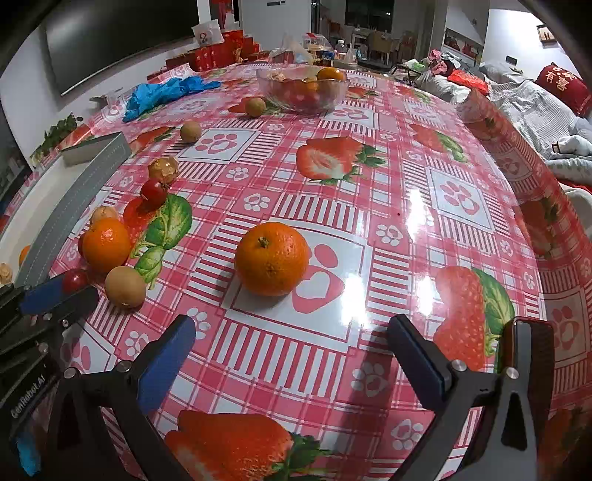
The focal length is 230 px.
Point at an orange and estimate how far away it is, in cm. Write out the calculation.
Pixel: (272, 252)
Endpoints: (257, 293), (284, 224)
Apparent size = sqrt((284 - 257)^2 + (293 - 224)^2) = 74 px
Actual size: about 3.6 cm
Depth = focal length * actual size / apparent size = 230 * 3.6 / 74 = 11.2 cm
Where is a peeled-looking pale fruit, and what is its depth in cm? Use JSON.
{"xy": [124, 284], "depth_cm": 10.3}
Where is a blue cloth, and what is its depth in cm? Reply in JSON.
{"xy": [147, 96], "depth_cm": 30.4}
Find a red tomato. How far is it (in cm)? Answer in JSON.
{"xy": [152, 192], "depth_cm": 14.9}
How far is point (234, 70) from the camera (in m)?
0.44
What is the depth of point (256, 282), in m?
0.10
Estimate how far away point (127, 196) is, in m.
0.17
